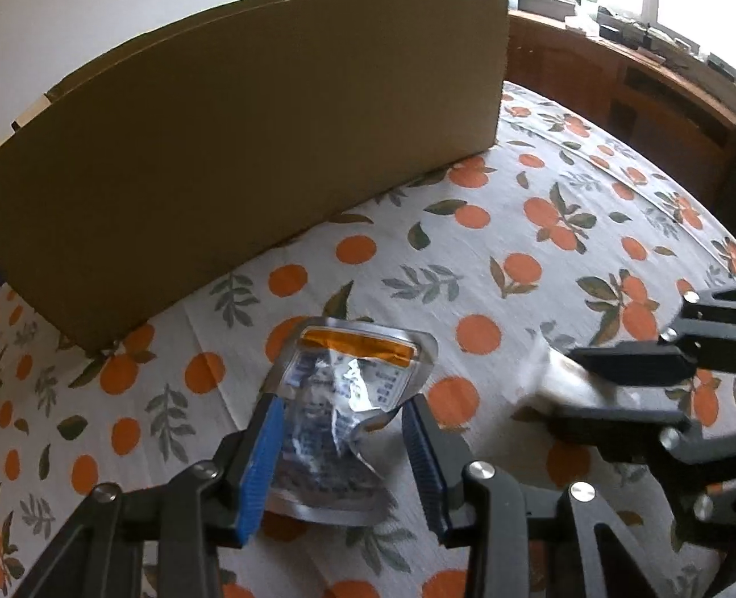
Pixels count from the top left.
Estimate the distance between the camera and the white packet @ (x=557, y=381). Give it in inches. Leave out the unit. 4.4
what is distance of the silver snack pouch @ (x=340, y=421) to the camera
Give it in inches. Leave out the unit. 4.4
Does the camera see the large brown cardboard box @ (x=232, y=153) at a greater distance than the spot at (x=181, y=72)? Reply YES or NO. YES
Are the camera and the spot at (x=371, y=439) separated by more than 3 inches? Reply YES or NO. YES
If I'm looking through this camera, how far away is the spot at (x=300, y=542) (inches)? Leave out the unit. 3.9
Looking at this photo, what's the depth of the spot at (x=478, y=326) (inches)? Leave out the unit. 5.9
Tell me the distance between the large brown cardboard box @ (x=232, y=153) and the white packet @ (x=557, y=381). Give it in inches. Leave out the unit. 6.2
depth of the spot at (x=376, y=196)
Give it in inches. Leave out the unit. 8.1
